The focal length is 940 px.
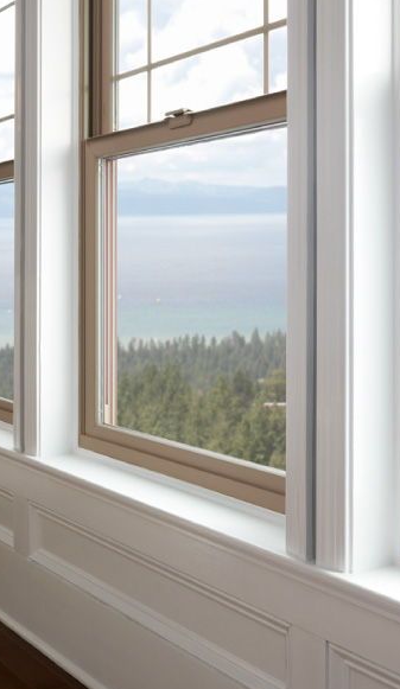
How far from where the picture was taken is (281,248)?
7.33ft

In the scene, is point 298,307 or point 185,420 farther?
point 185,420

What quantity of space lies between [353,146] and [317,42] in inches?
9.0

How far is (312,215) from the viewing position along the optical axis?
1859mm

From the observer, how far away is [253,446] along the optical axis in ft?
7.62

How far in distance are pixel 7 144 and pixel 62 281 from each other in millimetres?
874

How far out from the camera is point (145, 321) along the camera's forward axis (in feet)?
8.98

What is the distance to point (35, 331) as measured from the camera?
2.96 m

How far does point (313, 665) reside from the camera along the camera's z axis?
1902 millimetres

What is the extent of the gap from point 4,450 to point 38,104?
1.16m

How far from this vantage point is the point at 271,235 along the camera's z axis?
2265 mm

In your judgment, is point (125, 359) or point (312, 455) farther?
point (125, 359)

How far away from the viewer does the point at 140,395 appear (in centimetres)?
277

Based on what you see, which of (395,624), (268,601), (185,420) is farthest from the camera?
(185,420)

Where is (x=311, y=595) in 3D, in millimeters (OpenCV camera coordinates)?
(219, 494, 1889)

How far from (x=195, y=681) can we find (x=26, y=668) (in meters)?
0.78

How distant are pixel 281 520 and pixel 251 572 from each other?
0.55 ft

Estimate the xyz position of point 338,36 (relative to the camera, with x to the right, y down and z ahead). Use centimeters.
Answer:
(26, -59, 176)

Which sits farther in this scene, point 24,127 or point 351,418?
point 24,127

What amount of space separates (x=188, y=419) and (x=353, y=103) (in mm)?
1090

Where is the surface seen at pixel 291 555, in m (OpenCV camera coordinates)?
(0.18, 0.43, 1.94)

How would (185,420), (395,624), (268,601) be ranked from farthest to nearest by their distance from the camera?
(185,420) → (268,601) → (395,624)

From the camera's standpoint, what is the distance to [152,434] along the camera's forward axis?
8.92ft
